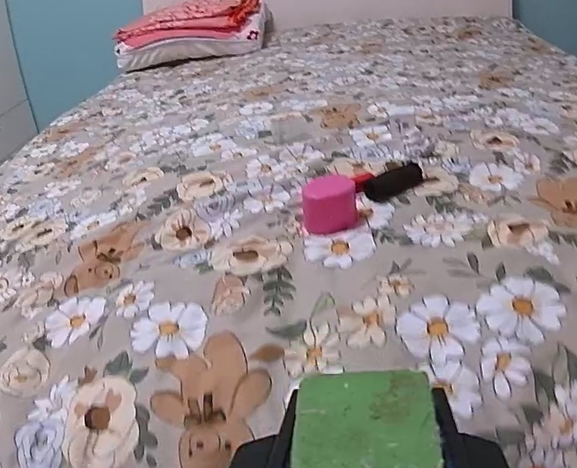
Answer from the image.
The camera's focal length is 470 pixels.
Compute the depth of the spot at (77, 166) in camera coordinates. Around 95.8 centimetres.
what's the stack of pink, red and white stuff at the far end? folded bedding or a pillow
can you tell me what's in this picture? a bed with a floral cover has a small pink object and a dark-handled item lying on it, with folded bedding at the far end and a green-topped gripper in the foreground.
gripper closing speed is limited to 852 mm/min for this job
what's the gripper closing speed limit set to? it's set to 852 mm/min.
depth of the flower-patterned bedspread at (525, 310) Around 36.6 centimetres.
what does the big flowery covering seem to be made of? fabric
